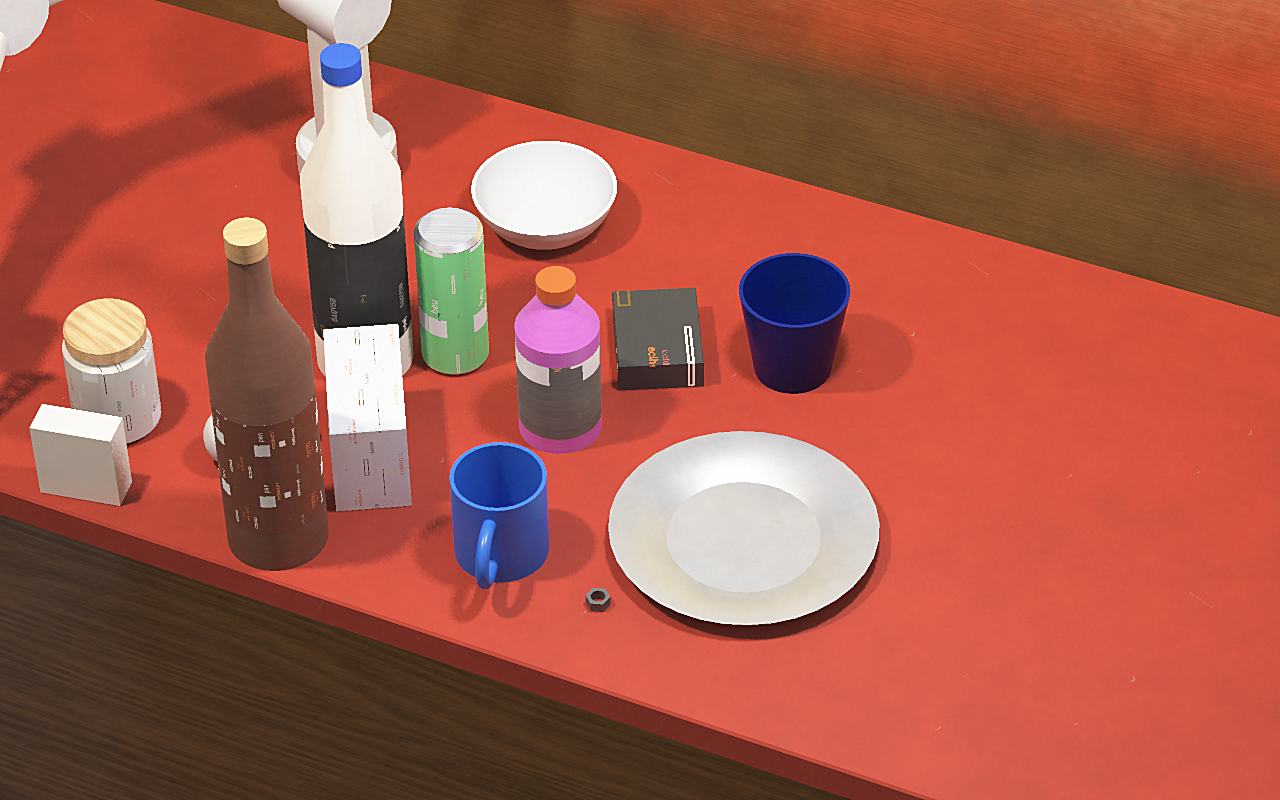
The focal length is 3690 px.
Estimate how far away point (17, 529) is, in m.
3.94
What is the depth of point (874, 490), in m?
2.79
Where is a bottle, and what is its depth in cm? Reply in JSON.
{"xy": [264, 415], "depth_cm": 262.9}
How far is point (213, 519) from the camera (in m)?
2.78
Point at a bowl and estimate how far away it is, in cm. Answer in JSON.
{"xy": [544, 193], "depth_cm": 304.0}
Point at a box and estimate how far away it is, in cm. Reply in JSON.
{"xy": [367, 417], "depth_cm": 273.9}
